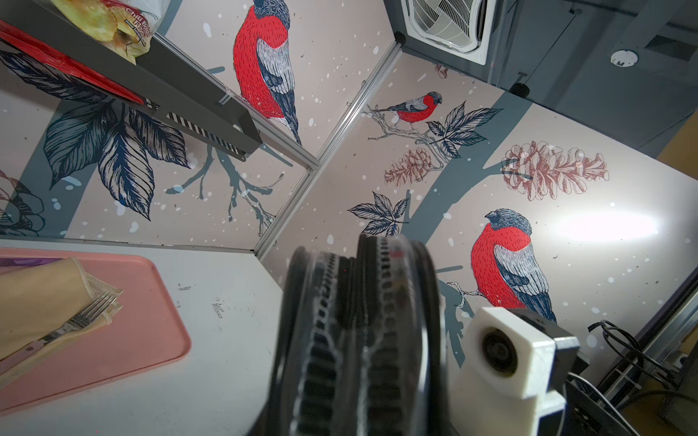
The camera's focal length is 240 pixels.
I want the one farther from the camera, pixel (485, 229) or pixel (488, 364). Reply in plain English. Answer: When pixel (485, 229) and pixel (488, 364) are compared by camera distance, the farther is pixel (485, 229).
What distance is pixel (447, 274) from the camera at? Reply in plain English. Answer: Pixel (447, 274) lies at roughly 74.7 centimetres from the camera.
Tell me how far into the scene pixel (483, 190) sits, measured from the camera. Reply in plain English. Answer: Measured from the camera, pixel (483, 190) is 74.2 centimetres away.
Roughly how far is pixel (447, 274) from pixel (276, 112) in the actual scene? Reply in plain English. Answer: Pixel (447, 274) and pixel (276, 112) are 69.4 centimetres apart.
